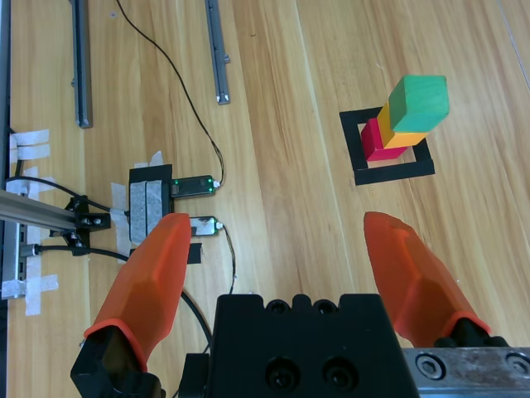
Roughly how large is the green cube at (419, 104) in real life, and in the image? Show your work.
Physical size ≈ 5.4 cm
Opposite edges: (389, 104), (448, 104)
Apparent size = 448 - 389 = 59 px
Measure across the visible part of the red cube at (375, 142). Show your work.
Physical size ≈ 5.0 cm
Opposite edges: (362, 131), (392, 158)
Apparent size = √((392 - 362)² + (158 - 131)²) = 40 px
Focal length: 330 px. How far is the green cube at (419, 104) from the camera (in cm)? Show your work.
Distance = focal length × physical size / apparent size = 330 × 5.4 / 59 = 30.2 cm
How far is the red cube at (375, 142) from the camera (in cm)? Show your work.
Distance = focal length × physical size / apparent size = 330 × 5.0 / 40 = 41.2 cm
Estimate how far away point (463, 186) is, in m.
0.403
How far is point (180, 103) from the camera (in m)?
0.439
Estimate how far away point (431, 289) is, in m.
0.103
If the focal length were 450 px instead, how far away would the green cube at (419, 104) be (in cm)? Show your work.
Distance = focal length × physical size / apparent size = 450 × 5.4 / 59 = 41.2 cm
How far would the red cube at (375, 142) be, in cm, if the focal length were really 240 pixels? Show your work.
Distance = focal length × physical size / apparent size = 240 × 5.0 / 40 = 30.0 cm
